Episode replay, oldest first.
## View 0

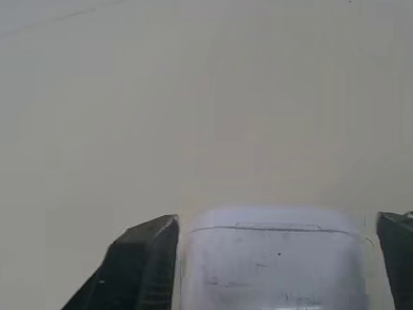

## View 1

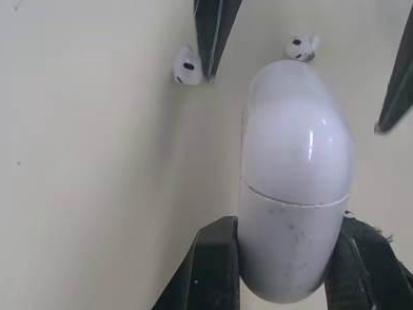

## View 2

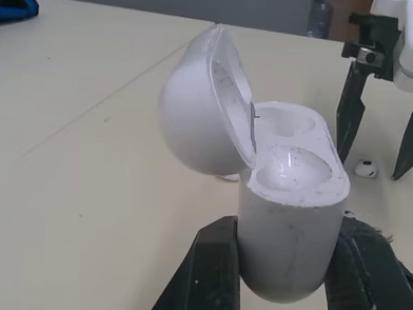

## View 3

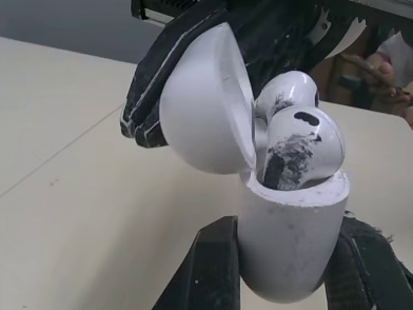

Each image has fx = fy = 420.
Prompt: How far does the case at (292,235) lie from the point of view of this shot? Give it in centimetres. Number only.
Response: 7.0

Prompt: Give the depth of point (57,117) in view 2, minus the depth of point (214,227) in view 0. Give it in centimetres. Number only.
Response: 23.5

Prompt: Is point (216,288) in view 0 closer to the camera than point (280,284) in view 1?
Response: no

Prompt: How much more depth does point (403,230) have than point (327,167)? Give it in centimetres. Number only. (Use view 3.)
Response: 25.3

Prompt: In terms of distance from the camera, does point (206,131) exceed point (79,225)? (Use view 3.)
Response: no

